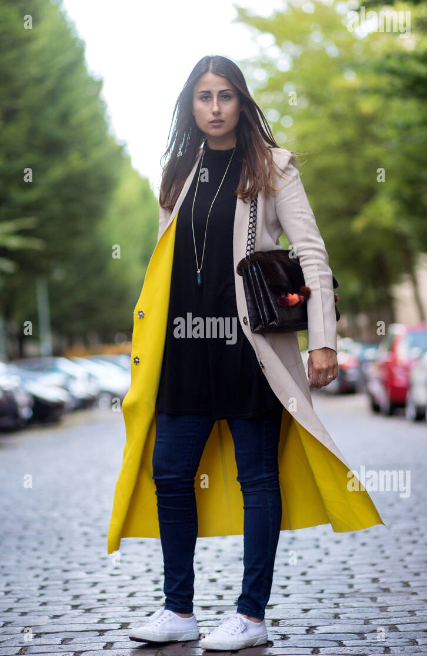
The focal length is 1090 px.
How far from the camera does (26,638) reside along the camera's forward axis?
4.05 m

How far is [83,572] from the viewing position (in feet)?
18.2

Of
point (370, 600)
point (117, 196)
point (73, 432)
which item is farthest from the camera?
point (117, 196)

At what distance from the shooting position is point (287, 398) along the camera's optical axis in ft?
12.3

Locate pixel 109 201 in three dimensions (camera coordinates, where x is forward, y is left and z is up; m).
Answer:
(36.63, 3.48, 4.21)

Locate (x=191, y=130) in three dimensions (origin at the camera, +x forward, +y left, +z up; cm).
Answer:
(408, 8, 73)

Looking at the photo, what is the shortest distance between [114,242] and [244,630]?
4588cm

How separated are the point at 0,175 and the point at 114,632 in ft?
79.8

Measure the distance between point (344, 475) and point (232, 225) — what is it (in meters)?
0.96

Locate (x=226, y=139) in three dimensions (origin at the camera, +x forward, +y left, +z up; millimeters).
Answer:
(4035, -48, 689)

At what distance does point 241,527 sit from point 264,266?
97 centimetres

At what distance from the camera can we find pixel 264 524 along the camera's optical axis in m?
3.79

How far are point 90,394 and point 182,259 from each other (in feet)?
82.9

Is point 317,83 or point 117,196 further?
point 117,196

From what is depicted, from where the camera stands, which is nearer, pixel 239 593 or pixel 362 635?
pixel 362 635

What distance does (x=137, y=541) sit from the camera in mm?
6890

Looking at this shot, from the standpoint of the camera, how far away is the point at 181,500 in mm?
3860

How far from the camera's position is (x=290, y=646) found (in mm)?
3813

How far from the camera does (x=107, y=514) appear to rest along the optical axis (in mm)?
8032

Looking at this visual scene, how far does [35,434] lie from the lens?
19.2m

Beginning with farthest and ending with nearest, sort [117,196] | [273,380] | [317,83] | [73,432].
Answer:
[117,196] → [317,83] → [73,432] → [273,380]

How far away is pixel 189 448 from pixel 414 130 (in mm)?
16731

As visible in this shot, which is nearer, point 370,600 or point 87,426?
point 370,600
